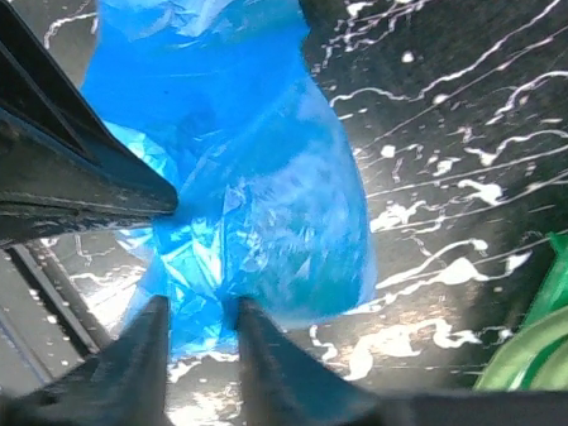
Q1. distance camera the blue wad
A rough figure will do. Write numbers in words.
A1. One hundred forty-nine millimetres.

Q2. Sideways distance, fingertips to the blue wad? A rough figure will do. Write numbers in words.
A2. Twenty-two millimetres right.

